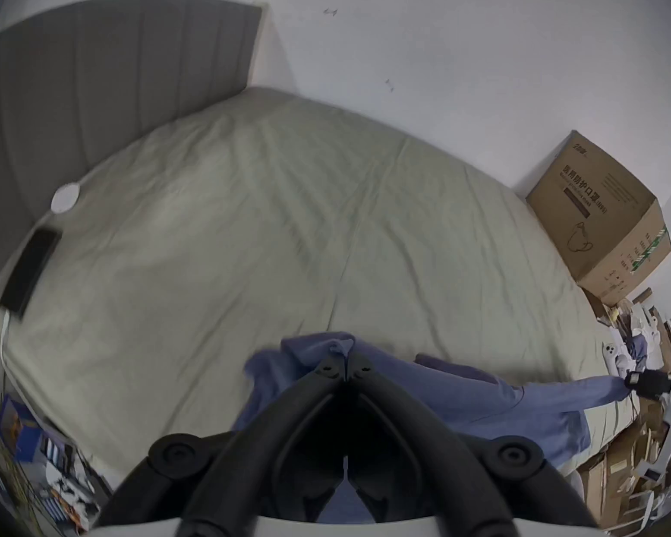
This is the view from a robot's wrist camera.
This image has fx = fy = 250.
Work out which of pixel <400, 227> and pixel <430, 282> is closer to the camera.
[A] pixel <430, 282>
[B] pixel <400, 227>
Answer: A
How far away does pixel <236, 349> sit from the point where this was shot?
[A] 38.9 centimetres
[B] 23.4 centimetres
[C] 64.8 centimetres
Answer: B
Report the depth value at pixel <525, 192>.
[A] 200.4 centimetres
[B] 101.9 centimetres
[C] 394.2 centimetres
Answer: B
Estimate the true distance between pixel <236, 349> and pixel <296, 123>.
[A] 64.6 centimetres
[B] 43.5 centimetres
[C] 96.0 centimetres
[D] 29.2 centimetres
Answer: A
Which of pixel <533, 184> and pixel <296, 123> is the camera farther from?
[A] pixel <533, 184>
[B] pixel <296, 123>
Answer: A
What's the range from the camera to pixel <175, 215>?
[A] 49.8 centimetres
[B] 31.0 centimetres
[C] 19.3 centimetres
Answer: B
